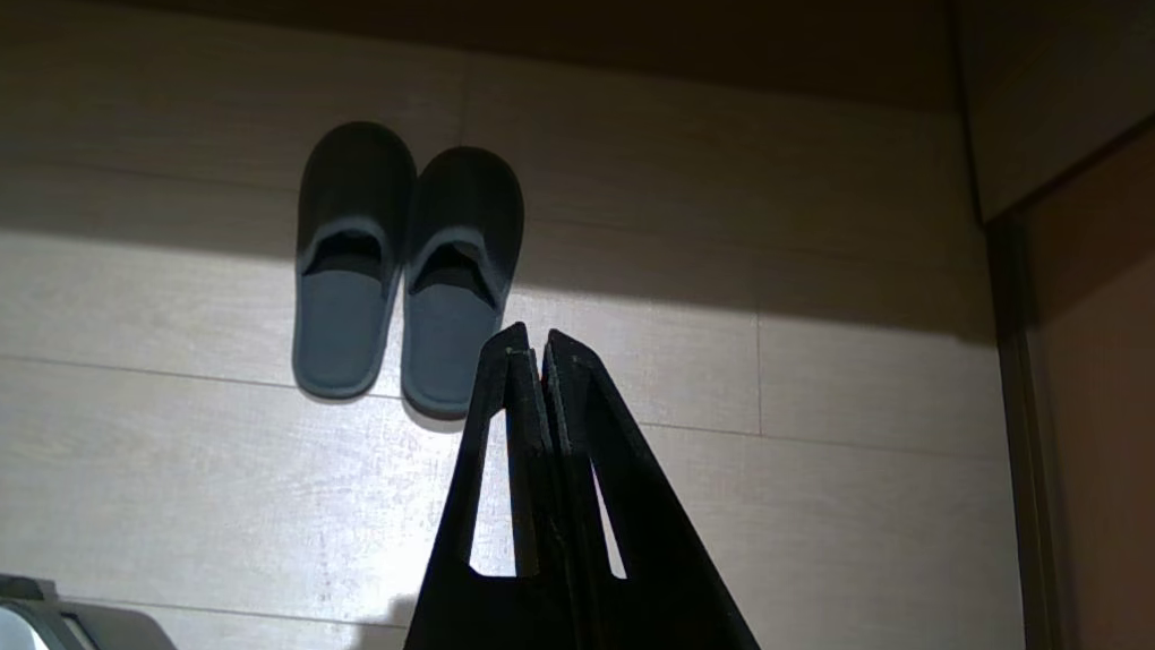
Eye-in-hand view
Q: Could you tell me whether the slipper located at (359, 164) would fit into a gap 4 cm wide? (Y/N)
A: N.
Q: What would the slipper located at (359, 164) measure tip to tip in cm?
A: About 26.7 cm, I think.
